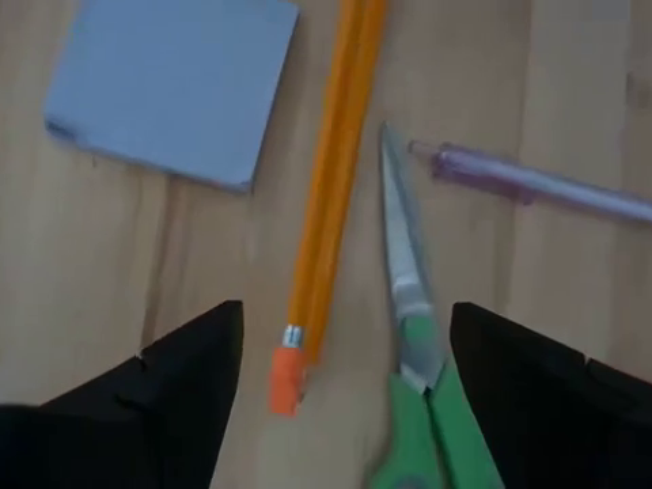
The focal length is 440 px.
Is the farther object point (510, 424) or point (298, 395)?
point (298, 395)

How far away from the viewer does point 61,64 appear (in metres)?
0.157

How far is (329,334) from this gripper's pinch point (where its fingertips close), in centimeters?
6.1

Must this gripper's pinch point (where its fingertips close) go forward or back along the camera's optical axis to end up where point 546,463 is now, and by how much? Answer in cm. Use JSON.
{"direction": "back", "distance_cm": 3.8}

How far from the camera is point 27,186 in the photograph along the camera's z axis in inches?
6.19

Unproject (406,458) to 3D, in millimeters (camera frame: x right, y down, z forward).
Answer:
(30, 79, 162)

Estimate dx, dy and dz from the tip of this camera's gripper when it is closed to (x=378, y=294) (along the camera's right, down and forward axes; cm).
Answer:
(1.4, -0.1, 6.3)

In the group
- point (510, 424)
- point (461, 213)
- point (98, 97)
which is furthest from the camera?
point (461, 213)

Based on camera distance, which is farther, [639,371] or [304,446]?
[639,371]

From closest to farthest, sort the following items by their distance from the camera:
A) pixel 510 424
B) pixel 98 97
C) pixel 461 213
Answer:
1. pixel 510 424
2. pixel 98 97
3. pixel 461 213

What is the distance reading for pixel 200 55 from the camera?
0.166 m

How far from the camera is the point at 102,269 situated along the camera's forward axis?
0.520ft

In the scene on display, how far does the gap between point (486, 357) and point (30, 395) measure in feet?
0.506

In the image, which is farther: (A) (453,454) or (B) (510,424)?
(A) (453,454)

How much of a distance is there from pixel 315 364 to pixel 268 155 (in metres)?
0.083

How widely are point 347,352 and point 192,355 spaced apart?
10.3cm

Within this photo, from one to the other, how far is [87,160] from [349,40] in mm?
110

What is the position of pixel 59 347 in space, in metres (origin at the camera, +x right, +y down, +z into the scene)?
(-0.096, 0.037, 0.154)

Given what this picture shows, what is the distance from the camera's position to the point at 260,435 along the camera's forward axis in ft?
0.530

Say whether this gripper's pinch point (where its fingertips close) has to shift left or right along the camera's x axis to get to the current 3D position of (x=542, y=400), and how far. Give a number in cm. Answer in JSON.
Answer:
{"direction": "right", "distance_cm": 2.9}

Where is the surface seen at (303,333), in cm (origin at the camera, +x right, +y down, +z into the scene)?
(-0.8, 3.3, 16.3)

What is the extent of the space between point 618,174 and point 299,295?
0.483 feet

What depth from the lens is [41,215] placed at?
15.7 cm

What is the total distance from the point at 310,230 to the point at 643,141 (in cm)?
15.3

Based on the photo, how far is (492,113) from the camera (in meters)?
0.186

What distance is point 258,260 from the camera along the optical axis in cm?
16.7

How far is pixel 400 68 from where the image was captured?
0.597 feet
